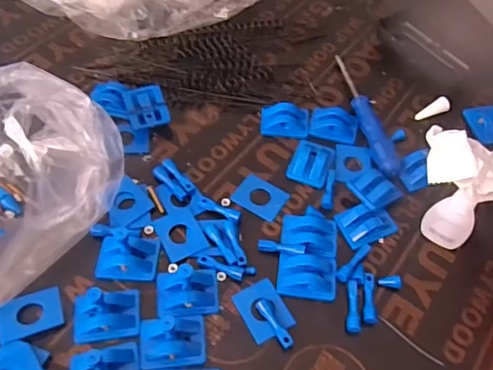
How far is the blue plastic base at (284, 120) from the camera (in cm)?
47.4
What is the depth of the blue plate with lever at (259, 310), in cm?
36.8
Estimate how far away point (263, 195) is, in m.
0.425
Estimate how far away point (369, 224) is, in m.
0.408
